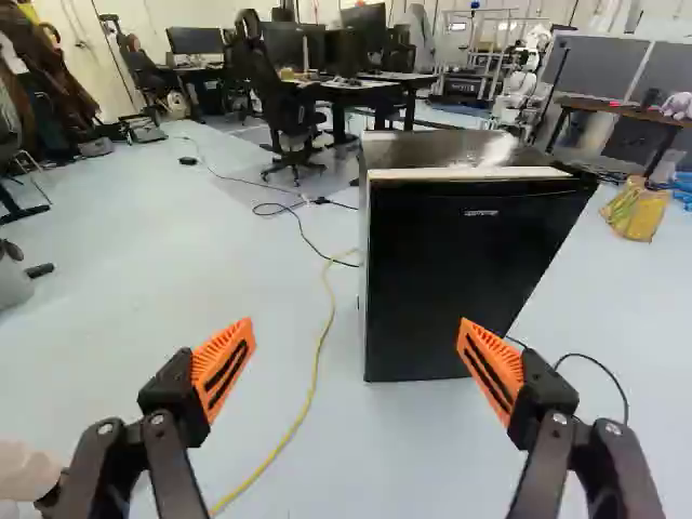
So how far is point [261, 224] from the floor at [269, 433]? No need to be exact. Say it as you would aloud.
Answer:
five feet
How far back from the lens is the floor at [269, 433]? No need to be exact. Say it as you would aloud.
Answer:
three feet
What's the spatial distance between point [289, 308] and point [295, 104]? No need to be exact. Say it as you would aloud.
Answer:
five feet
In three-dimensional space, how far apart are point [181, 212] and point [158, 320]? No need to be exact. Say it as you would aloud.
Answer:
four feet
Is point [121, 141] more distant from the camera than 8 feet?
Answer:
yes
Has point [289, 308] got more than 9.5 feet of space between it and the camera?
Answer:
no
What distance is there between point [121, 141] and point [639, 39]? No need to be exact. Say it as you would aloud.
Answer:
twenty-one feet
